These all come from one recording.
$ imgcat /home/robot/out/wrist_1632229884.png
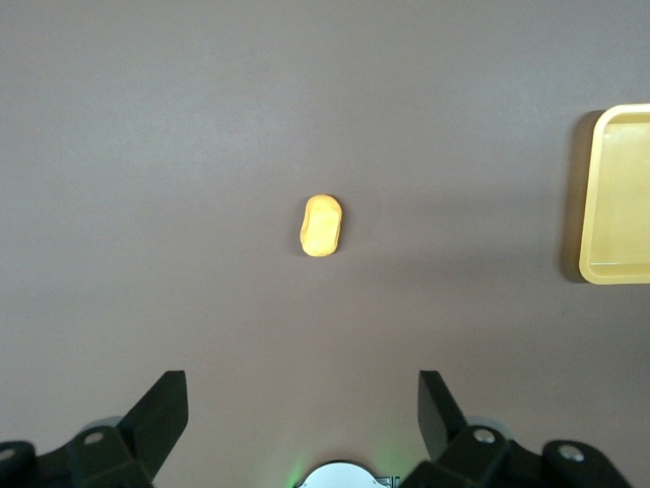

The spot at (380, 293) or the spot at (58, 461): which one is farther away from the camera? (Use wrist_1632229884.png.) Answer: The spot at (380, 293).
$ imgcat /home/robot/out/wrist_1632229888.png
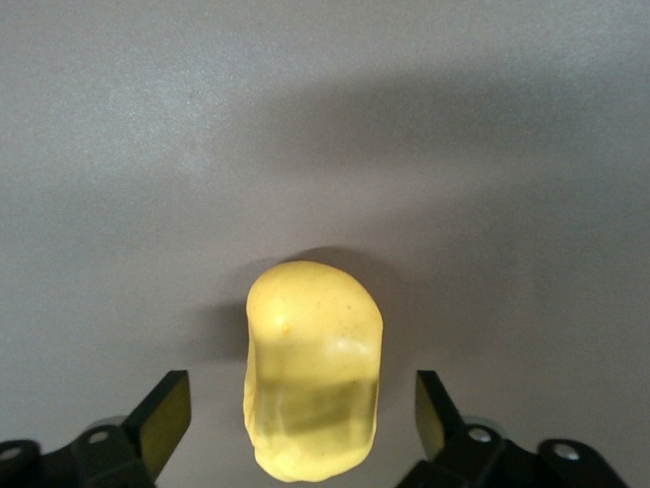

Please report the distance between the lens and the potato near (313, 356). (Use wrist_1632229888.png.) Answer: Roughly 14.3 centimetres.
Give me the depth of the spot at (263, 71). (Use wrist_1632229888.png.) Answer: Roughly 15.1 centimetres.
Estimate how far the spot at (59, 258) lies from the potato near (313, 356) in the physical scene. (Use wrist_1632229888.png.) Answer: Roughly 12.8 centimetres.
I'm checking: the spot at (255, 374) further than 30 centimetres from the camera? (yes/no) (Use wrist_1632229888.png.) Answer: No.
